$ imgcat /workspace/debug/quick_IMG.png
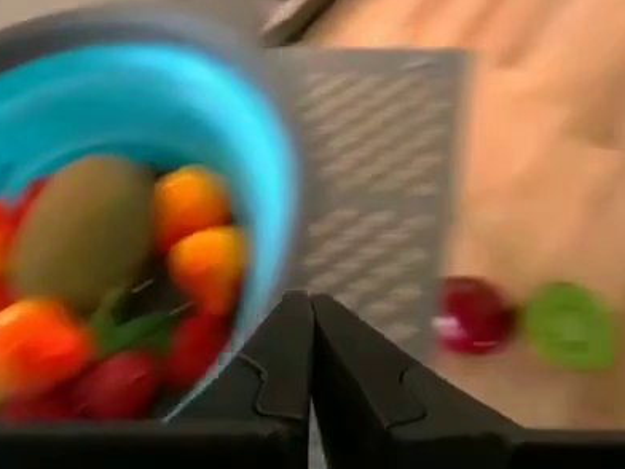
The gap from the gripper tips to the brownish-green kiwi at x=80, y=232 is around 0.115 m.
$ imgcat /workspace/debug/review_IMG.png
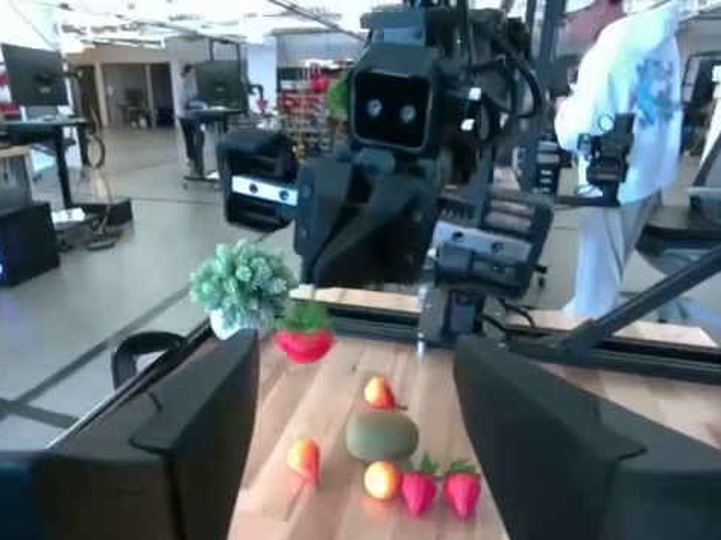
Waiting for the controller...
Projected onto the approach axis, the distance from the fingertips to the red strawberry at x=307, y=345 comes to 0.099 m.
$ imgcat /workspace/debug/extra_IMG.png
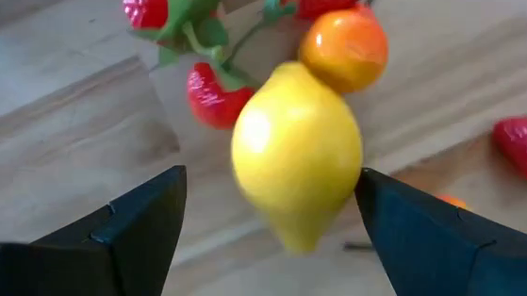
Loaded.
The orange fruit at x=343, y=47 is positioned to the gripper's right.
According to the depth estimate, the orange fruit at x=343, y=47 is 0.098 m from the camera.
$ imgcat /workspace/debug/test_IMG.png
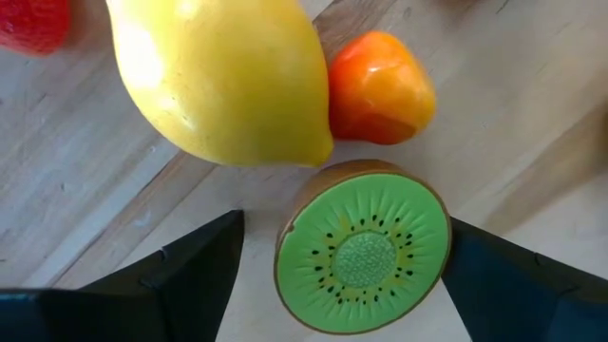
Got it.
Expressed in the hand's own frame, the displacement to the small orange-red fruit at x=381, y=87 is 0.008 m right, 0.049 m up and 0.021 m back.
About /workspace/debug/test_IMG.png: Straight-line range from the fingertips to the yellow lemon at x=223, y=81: 0.070 m.
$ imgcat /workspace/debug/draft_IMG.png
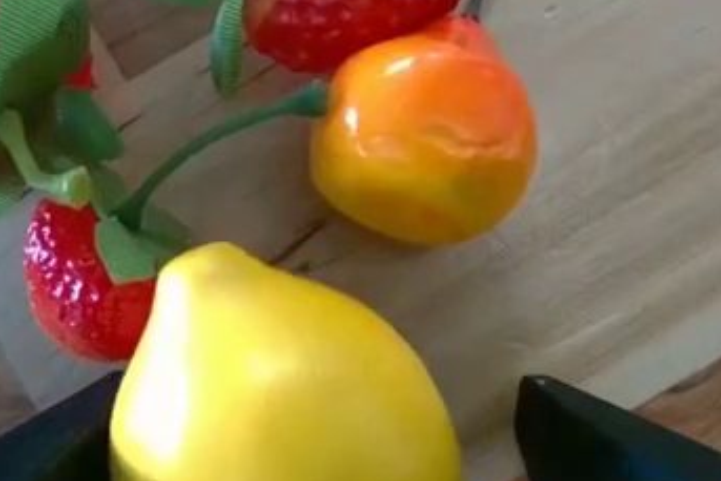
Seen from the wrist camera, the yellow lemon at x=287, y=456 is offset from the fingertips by 0.007 m left.
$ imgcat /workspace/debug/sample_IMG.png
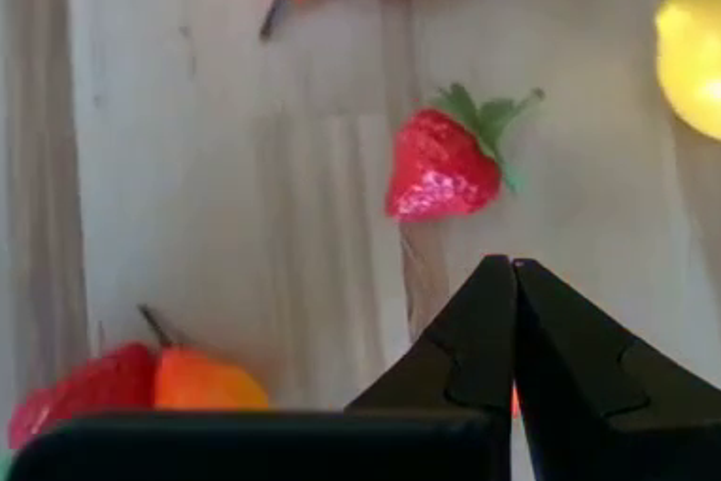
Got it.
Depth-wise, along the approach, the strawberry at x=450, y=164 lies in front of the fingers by 0.054 m.
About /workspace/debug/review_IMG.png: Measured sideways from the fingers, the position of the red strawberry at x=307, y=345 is 0.013 m left.
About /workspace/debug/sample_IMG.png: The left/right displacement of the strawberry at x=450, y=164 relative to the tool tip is 0.011 m left.
